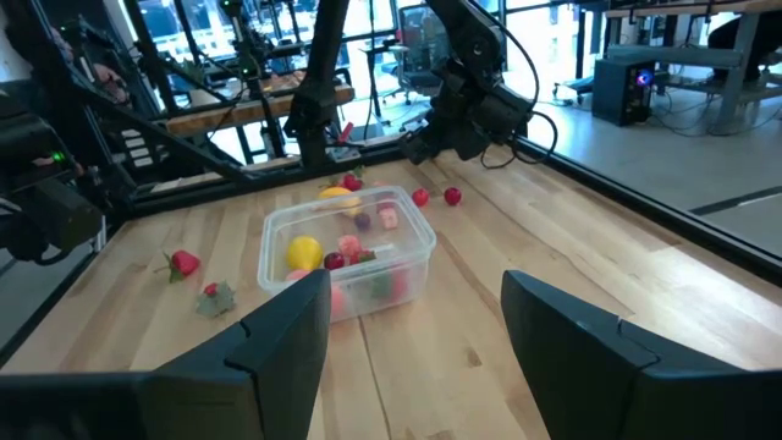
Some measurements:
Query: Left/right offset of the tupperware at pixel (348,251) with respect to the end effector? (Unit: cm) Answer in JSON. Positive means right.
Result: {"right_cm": -5.5}
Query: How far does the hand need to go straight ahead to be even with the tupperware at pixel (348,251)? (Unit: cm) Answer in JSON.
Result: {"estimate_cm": 29.7}
